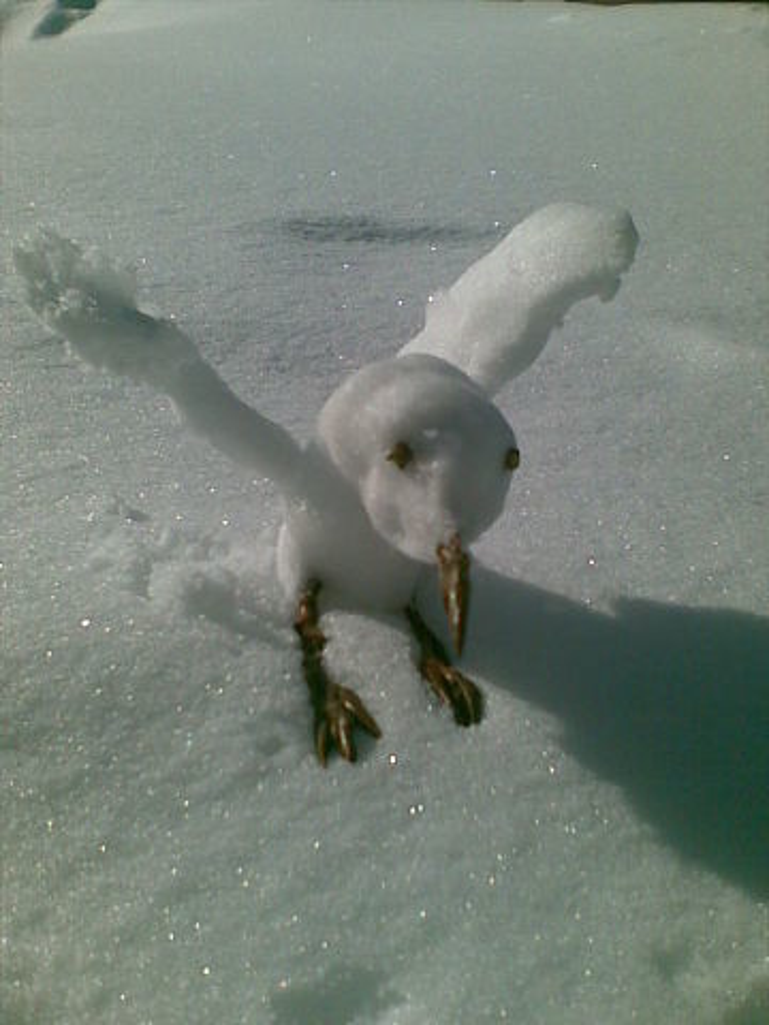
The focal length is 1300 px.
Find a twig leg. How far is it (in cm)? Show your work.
Location: (325, 688)
Endpoints: (302, 592), (349, 761)
Span in the image = √((349 - 302)² + (761 - 592)²) = 175 px
Actual span ≈ 8.0 cm
Distance from the camera = focal length · actual span / span in the image = 1300 · 8.0 / 175 = 59.4 cm
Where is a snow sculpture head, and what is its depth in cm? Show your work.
Location: (424, 462)
Endpoints: (383, 364), (460, 648)
Span in the image = √((460 - 383)² + (648 - 364)²) = 294 px
Actual span ≈ 13.0 cm
Distance from the camera = focal length · actual span / span in the image = 1300 · 13.0 / 294 = 57.5 cm
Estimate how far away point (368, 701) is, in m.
0.61
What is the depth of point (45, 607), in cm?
62.0
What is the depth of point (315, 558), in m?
0.64
